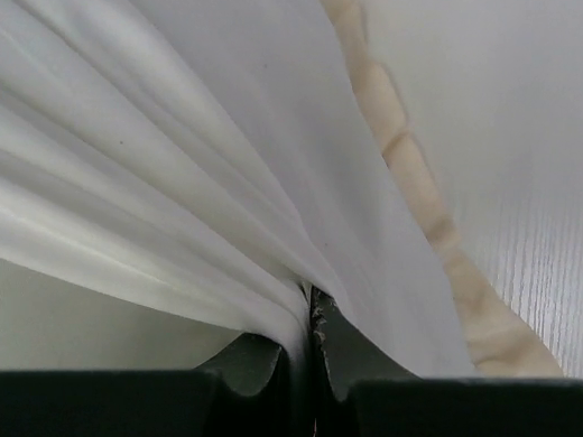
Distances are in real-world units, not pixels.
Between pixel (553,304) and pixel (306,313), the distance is 7.5 inches.
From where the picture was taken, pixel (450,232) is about 9.9 inches away.
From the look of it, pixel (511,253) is 9.7 inches from the camera.
